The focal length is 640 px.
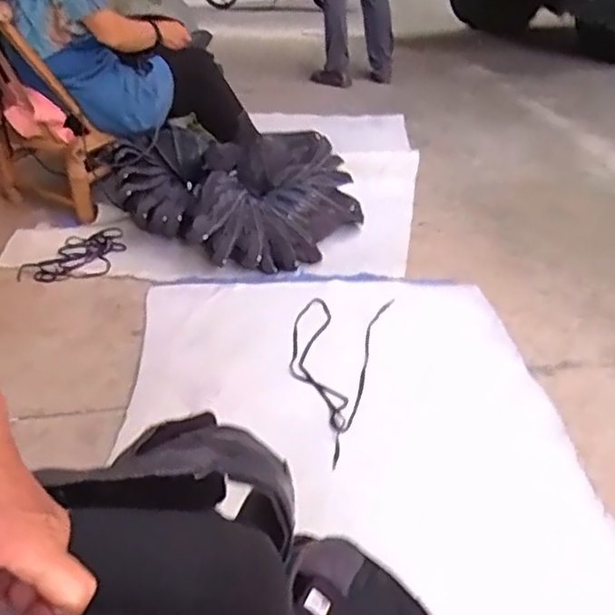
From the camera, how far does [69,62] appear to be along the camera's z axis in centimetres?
170.9

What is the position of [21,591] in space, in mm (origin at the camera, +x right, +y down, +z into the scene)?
(-155, 154, 348)

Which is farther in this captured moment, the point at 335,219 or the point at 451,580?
the point at 335,219

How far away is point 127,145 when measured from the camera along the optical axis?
67.99 inches

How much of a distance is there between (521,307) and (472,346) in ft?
0.828

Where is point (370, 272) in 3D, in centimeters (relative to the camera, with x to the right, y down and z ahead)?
(15.5, -8.6, 157.7)

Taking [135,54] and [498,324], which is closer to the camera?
[498,324]

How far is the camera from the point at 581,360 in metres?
1.306

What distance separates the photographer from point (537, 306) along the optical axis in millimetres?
1511

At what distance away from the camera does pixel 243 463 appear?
0.508m

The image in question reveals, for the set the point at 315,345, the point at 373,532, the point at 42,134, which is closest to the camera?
the point at 373,532

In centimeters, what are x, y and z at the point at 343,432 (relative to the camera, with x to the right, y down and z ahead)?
(6.2, 21.7, 111.7)

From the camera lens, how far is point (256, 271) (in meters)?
1.560

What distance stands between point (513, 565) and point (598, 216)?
134.2 cm

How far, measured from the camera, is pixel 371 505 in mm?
999

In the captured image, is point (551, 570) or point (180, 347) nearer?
point (551, 570)

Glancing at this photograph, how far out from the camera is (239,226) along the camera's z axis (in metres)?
1.524

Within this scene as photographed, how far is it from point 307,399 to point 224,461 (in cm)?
70.0

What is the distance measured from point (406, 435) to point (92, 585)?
32.22 inches

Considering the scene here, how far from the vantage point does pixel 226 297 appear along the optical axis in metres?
1.518

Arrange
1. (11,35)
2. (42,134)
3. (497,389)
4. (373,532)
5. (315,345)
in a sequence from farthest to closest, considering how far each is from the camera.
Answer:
(42,134), (11,35), (315,345), (497,389), (373,532)

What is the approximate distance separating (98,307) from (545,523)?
1036 millimetres

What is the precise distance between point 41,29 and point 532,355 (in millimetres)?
1407
